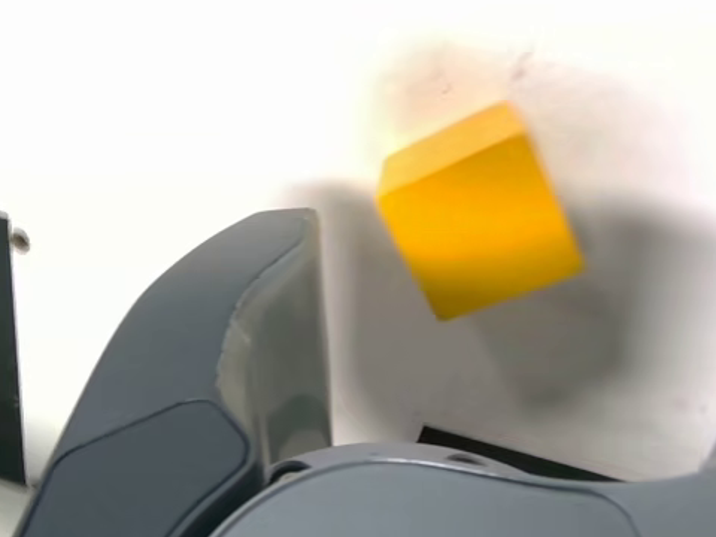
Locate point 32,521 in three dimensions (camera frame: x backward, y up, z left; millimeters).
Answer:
(-61, -28, 36)

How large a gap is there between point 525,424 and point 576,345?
38 millimetres

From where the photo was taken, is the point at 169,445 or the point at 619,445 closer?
the point at 169,445

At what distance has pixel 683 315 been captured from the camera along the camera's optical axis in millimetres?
195

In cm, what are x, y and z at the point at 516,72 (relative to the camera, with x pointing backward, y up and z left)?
(-16.8, 5.5, -4.5)

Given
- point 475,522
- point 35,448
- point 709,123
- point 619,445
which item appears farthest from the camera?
point 35,448

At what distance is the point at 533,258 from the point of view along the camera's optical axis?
0.485ft

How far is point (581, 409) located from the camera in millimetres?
216

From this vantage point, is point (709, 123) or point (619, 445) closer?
point (709, 123)

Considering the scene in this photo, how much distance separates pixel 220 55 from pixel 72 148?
0.209 ft

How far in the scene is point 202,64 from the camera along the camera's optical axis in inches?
6.92

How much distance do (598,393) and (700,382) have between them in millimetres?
32

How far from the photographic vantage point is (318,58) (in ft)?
0.56

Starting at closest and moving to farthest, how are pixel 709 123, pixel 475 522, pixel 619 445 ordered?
1. pixel 475 522
2. pixel 709 123
3. pixel 619 445

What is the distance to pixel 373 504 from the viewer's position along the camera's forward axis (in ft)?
0.19

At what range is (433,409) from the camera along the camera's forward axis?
0.22m

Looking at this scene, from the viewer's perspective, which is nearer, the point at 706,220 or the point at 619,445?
the point at 706,220

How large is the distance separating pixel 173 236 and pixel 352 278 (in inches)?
2.57

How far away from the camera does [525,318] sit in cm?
20.2

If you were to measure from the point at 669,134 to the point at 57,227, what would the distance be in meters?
0.20

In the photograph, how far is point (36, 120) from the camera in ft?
0.62

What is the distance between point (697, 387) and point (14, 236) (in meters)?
0.25

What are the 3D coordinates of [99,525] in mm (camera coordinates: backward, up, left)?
(-60, -28, 28)
